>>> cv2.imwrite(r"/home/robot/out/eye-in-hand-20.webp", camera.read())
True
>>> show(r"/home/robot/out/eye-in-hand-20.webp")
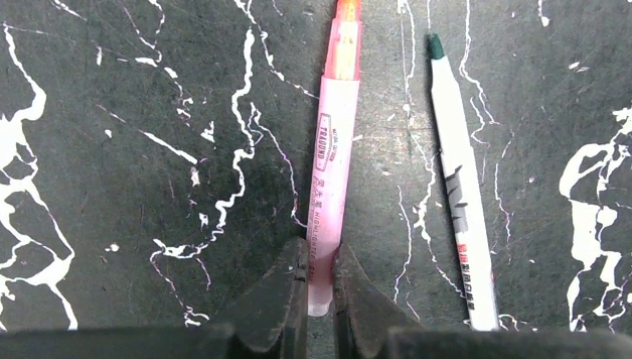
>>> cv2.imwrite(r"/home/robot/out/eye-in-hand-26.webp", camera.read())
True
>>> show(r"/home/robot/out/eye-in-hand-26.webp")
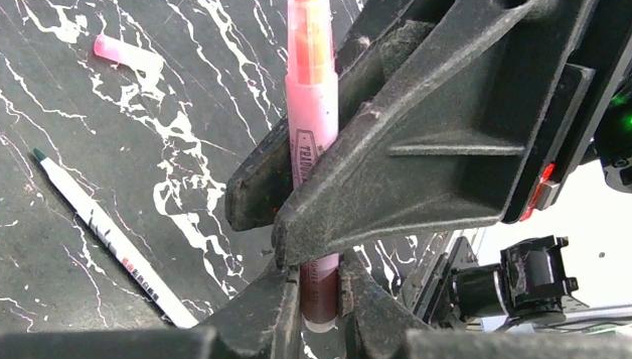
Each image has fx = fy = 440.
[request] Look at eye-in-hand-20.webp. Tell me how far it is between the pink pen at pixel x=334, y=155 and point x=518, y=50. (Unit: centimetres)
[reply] About 6.5 cm apart.
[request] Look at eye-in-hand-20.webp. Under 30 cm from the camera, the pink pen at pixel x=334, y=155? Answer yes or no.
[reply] Yes.
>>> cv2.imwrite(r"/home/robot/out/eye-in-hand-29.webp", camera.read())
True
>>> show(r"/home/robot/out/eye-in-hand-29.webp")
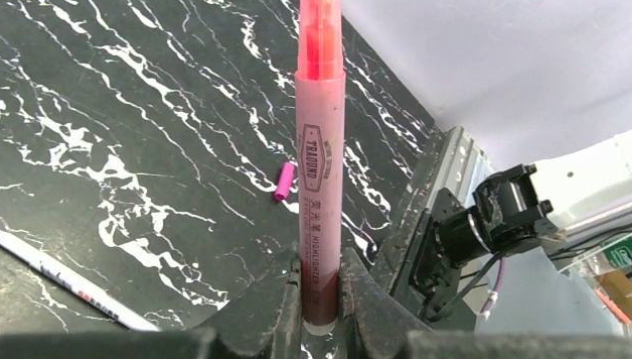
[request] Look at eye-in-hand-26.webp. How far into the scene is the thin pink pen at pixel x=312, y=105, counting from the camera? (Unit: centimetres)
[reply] About 9.2 cm.
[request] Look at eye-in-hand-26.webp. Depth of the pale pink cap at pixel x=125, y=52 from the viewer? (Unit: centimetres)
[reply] 27.4 cm.
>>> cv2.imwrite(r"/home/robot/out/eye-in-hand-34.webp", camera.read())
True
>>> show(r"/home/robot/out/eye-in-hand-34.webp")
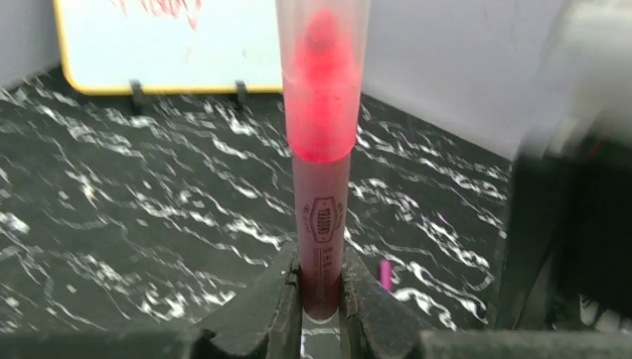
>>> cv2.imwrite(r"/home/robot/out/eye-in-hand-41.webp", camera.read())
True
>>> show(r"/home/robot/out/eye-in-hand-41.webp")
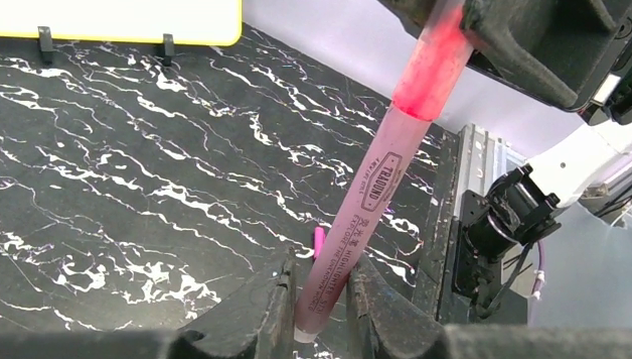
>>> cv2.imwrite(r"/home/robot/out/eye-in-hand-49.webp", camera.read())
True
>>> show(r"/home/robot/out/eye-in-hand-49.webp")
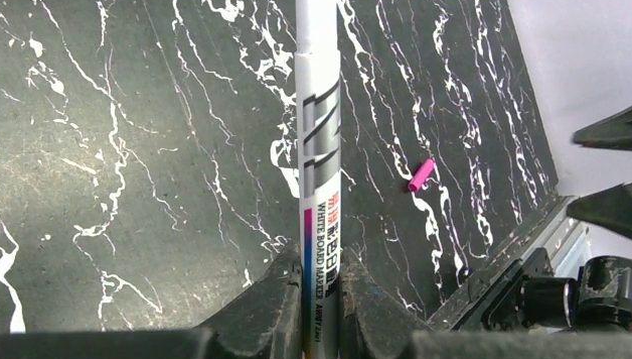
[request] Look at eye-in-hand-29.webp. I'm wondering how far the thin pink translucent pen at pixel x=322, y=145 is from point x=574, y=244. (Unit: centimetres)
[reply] ~82.7 cm
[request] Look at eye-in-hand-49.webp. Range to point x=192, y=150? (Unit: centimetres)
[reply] Approximately 28.8 cm.
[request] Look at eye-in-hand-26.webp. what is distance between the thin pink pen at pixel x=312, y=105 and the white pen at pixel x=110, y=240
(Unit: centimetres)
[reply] Just about 17.9 cm.
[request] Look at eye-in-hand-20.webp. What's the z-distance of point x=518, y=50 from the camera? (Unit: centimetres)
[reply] Looks like 13.2 cm.
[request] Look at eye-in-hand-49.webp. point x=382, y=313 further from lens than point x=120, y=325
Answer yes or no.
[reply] No.
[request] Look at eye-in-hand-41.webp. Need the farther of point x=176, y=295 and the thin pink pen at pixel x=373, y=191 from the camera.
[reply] Point x=176, y=295 is farther.
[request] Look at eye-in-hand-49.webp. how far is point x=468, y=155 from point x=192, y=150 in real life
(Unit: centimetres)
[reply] Around 35.5 cm, point to point.
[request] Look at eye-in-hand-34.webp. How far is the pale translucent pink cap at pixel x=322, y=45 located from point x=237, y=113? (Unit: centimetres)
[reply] It's about 61.3 cm.
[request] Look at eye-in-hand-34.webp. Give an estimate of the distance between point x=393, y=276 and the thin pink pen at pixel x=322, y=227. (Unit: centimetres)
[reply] They're about 44.2 cm apart.
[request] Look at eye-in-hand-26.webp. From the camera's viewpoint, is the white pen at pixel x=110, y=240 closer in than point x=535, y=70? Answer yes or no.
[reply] No.
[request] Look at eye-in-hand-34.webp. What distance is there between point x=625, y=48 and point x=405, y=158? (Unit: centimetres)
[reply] Roughly 57.6 cm.
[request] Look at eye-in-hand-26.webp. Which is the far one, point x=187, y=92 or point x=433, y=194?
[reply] Point x=187, y=92 is more distant.
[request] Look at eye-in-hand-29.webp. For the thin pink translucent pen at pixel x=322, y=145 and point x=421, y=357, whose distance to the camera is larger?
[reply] The thin pink translucent pen at pixel x=322, y=145 lies farther out.
